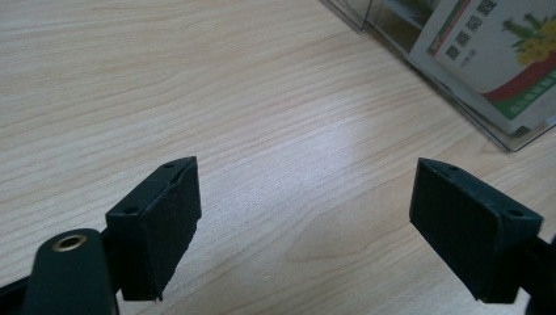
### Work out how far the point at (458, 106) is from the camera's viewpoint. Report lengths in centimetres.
17.7 centimetres

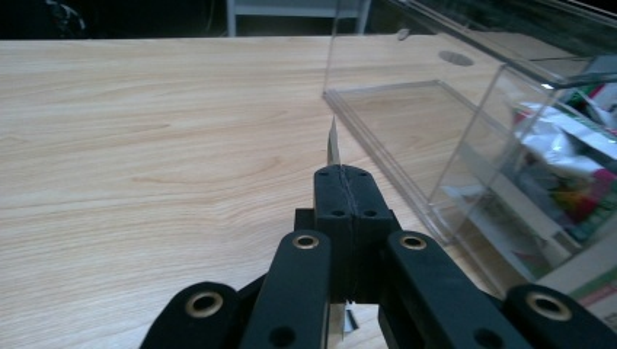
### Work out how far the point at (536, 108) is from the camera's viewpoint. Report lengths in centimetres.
12.8 centimetres

